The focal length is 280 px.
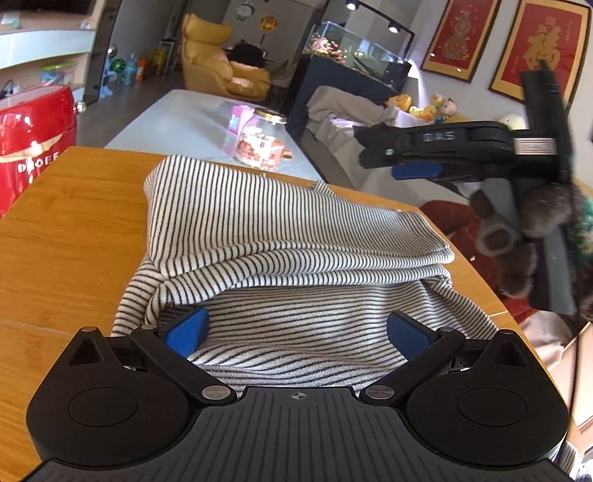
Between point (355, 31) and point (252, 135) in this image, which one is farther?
point (355, 31)

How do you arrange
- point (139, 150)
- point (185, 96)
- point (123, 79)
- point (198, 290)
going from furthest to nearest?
point (123, 79), point (185, 96), point (139, 150), point (198, 290)

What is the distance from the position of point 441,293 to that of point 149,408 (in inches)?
9.88

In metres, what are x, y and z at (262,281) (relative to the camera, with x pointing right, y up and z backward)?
(-0.021, -0.021, -0.167)

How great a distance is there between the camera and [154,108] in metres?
0.87

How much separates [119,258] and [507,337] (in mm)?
222

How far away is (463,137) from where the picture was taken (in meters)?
0.14

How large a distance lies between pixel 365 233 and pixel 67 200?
0.919 feet

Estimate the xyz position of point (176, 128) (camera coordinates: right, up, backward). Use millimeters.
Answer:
(-372, 365, -747)

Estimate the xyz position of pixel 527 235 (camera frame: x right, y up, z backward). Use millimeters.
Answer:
(160, 8, -144)

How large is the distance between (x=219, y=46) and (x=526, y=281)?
292.7cm

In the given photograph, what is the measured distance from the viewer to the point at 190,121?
0.85 meters

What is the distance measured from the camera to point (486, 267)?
634mm

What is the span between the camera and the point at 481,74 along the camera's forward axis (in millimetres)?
1455

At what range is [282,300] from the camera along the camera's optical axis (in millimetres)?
171

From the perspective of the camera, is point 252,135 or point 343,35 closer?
point 252,135

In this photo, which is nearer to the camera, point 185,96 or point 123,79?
point 185,96

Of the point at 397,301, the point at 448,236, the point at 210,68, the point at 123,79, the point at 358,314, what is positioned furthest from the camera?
the point at 123,79

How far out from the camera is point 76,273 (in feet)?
0.46

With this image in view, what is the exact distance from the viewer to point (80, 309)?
124mm

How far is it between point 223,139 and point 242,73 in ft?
5.59

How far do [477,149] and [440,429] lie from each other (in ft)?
0.54

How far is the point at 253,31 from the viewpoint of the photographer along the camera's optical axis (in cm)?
433.2
